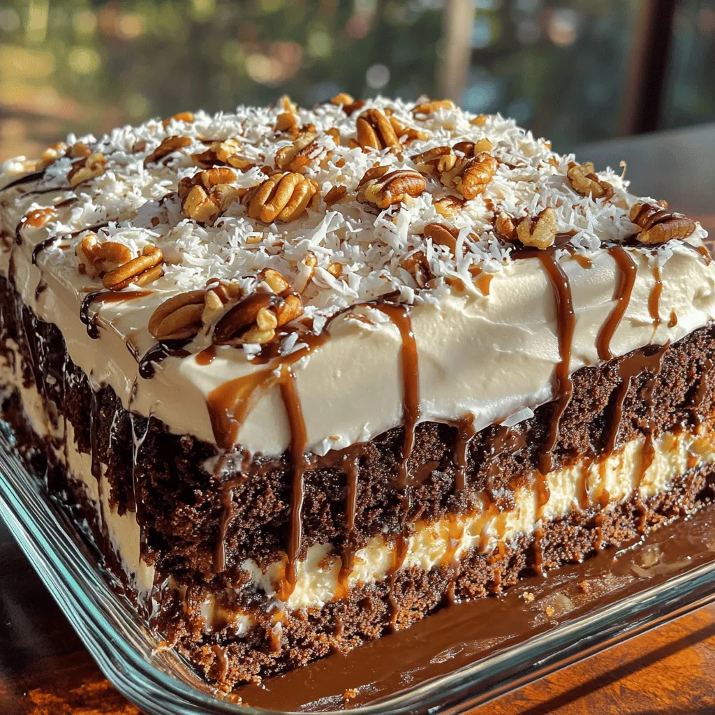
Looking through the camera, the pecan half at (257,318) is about 41.2 centimeters away.
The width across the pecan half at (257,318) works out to 1.6 centimeters.
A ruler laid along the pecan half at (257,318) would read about 2.9 centimeters.
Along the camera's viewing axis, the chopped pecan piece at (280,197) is 48.3 centimeters out.
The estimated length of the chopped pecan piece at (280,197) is 2.6 centimeters.
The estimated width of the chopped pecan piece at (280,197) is 1.7 centimeters.
